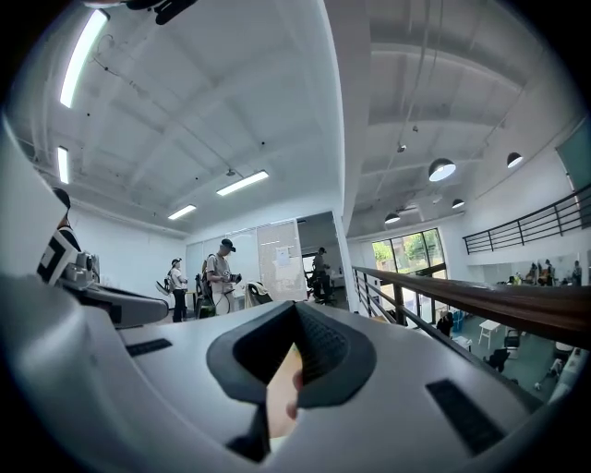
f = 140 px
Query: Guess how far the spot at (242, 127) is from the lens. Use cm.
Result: The depth is 216.0 cm.
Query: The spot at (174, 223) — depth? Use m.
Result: Approximately 4.060 m.
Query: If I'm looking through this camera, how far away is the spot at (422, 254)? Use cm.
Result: 499.4 cm.
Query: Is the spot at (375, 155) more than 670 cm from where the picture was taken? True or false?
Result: false
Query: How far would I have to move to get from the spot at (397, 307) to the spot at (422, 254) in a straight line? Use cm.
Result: roughly 661.6 cm
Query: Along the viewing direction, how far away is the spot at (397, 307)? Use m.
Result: Its depth is about 0.768 m.
